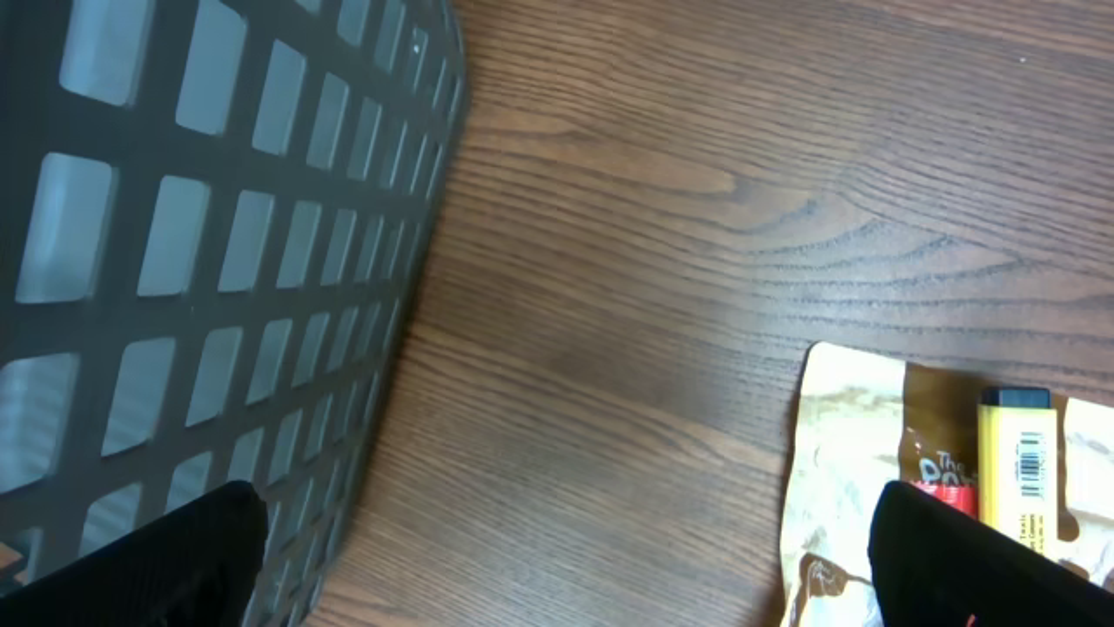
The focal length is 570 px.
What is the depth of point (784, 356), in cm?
27.5
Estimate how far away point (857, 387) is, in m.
0.265
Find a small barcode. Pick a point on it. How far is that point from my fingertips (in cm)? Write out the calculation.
Where the fingertips would meet: at (554, 515), depth ≈ 9.5 cm
Small barcode: at (1031, 446), depth ≈ 22.0 cm
Ahead = object depth − fingertip depth = 22.0 − 9.5 = 12.5 cm
Right of the fingertips ≈ 18.7 cm
Down from the fingertips ≈ 1.8 cm
Total distance = √(ahead² + right² + down²) = √(12.5² + 18.7² + 1.8²) = 22.6 cm
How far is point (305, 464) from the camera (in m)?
0.219
